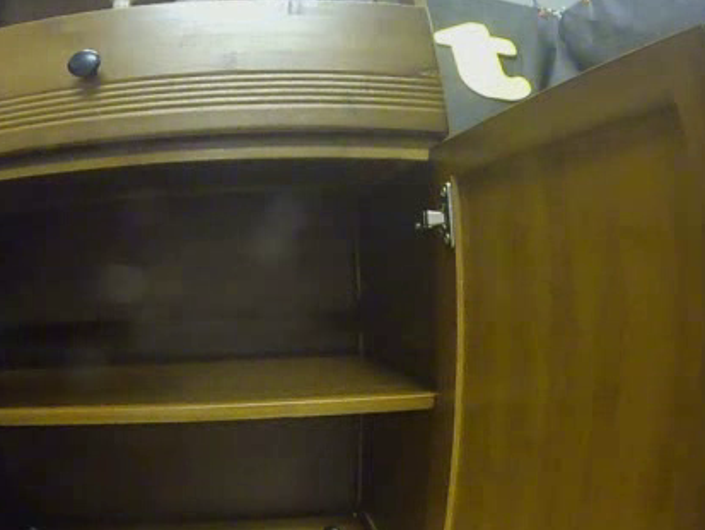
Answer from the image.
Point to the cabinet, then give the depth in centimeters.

(127,89), 39 centimeters

